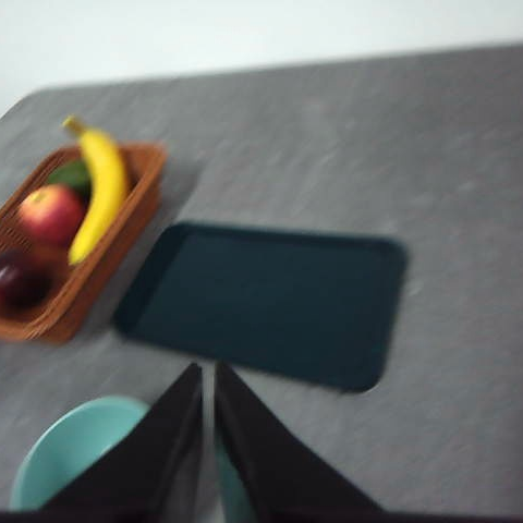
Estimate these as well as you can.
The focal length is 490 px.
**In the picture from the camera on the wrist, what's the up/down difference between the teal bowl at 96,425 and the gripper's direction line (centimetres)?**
18.8cm down

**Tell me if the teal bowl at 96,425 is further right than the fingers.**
No

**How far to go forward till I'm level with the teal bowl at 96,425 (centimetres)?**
Around 20.8cm

